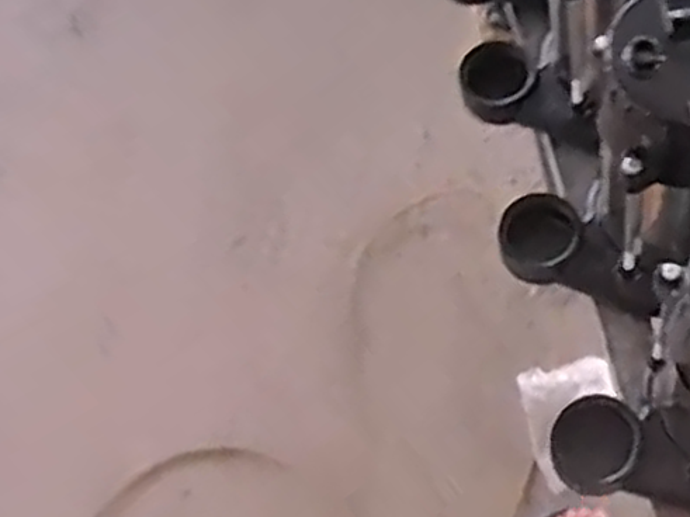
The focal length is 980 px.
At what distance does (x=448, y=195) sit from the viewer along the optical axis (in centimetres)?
153.5

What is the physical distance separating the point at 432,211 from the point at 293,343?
1.285 feet

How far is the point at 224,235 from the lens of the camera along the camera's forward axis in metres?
1.726

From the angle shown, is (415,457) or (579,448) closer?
(579,448)

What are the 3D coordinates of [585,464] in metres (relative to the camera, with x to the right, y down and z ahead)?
(0.138, 0.121, 0.573)

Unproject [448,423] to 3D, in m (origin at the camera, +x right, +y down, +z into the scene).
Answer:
(0.155, 0.241, 1.487)

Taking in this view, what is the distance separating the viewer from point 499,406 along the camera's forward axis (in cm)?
145.8

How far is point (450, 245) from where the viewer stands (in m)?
1.499

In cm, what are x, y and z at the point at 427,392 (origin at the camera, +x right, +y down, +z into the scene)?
(12.6, 19.7, 150.1)

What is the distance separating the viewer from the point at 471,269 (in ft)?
4.874

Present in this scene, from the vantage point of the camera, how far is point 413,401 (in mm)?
1504

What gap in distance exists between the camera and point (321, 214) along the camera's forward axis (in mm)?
1668

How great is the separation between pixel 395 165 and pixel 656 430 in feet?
3.579

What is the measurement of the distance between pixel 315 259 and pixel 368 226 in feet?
0.341

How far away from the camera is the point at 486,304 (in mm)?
1483

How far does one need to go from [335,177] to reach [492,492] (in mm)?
561

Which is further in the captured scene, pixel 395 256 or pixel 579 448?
pixel 395 256

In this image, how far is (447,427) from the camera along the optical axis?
1.486 metres

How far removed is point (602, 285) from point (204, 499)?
100.1 centimetres

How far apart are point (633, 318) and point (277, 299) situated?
1.175m
